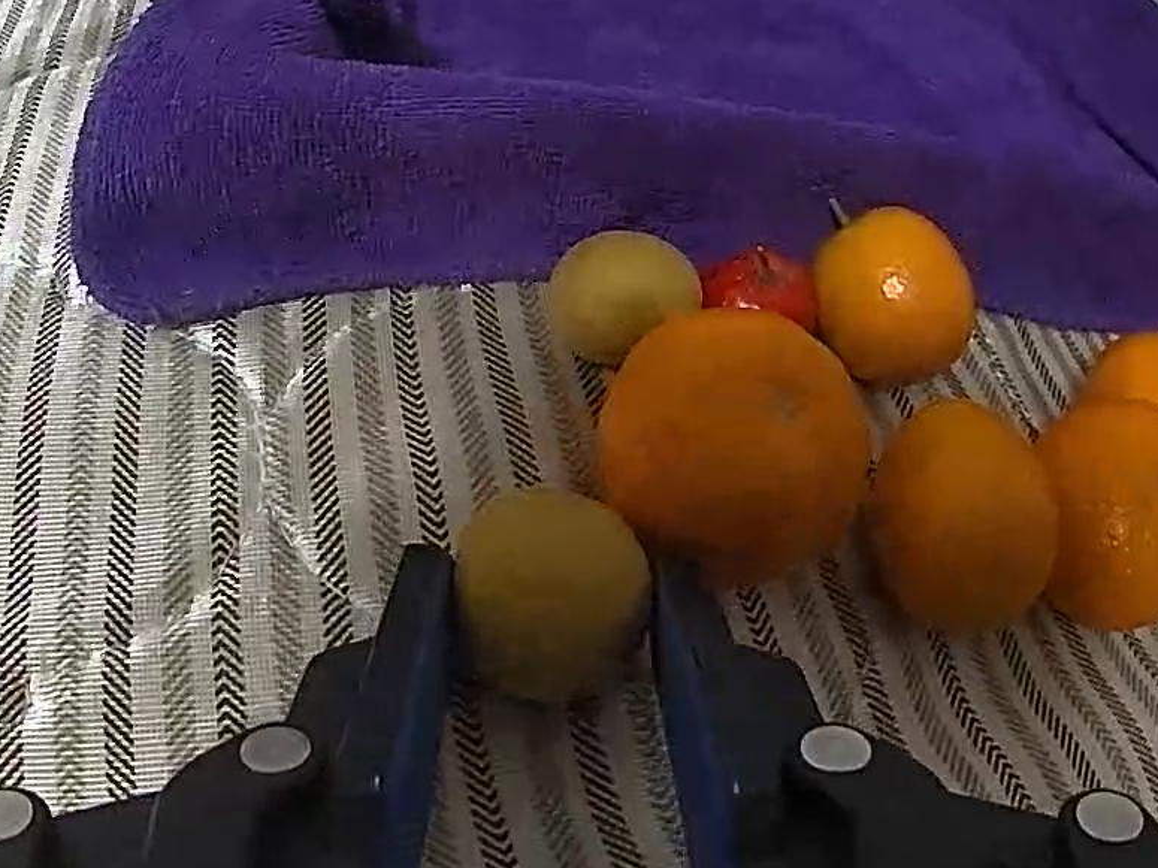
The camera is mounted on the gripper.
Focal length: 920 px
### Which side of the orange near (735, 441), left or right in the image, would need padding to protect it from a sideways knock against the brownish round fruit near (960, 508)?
right

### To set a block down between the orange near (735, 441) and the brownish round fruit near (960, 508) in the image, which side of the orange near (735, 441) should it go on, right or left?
right

